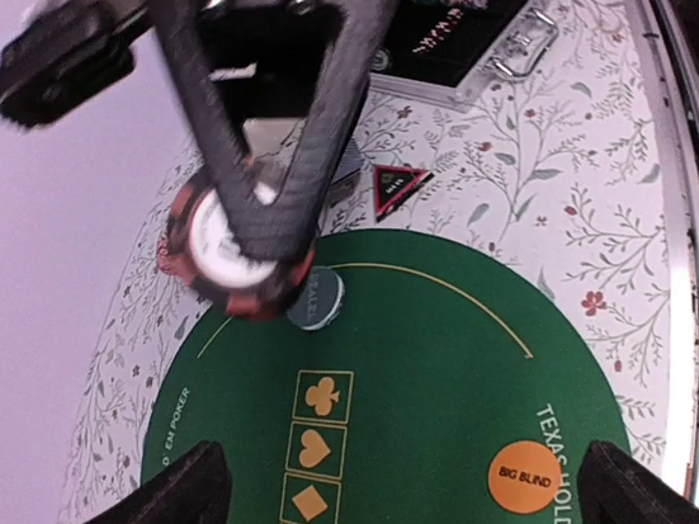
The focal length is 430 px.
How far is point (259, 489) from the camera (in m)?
0.322
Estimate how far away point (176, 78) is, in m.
0.091
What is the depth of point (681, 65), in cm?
34.4
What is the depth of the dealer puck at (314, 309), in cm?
38.3
